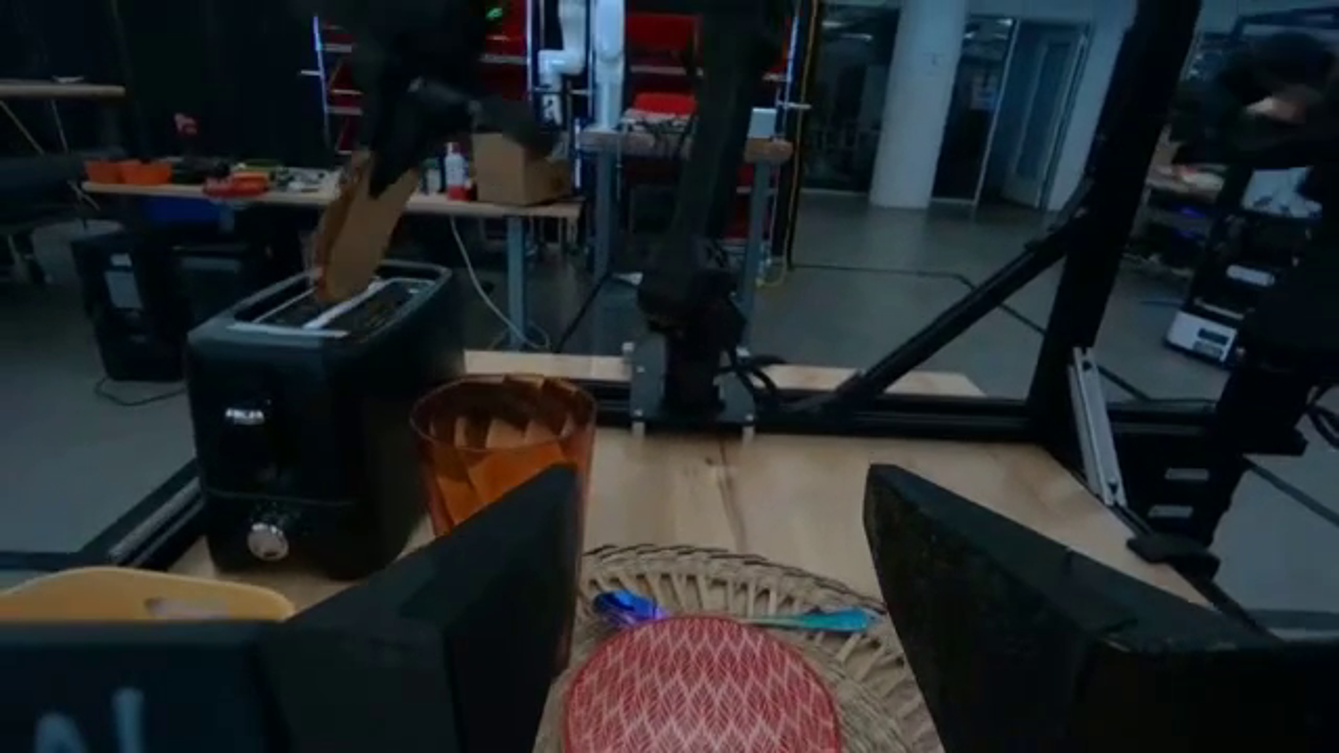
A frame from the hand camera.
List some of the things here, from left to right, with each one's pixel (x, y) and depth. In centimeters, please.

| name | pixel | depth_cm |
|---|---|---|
| black toaster | [306, 444] | 41.7 |
| white bottle | [455, 164] | 268.5 |
| amber plastic cup | [480, 438] | 37.1 |
| red patterned plate | [674, 685] | 31.2 |
| teal utensil | [844, 620] | 43.6 |
| woven placemat | [879, 701] | 38.0 |

